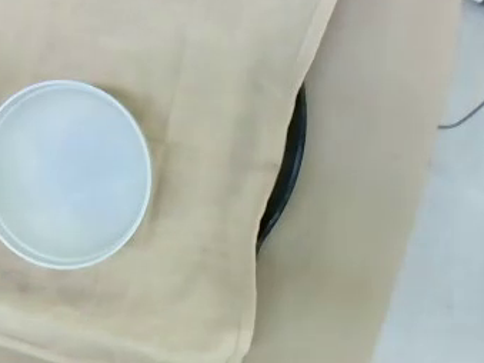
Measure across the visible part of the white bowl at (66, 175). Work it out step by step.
True size ≈ 12.4 cm
Opposite edges: (63, 80), (63, 269)
Size in pixels = 269 - 80 = 189 px
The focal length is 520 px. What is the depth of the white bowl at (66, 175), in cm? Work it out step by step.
Distance from the camera = focal length · true size / size in pixels = 520 · 12.4 / 189 = 34.1 cm
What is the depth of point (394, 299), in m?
1.296
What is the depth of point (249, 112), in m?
0.332
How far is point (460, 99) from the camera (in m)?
1.179
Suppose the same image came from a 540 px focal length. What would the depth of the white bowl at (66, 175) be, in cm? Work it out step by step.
Distance from the camera = focal length · true size / size in pixels = 540 · 12.4 / 189 = 35.4 cm
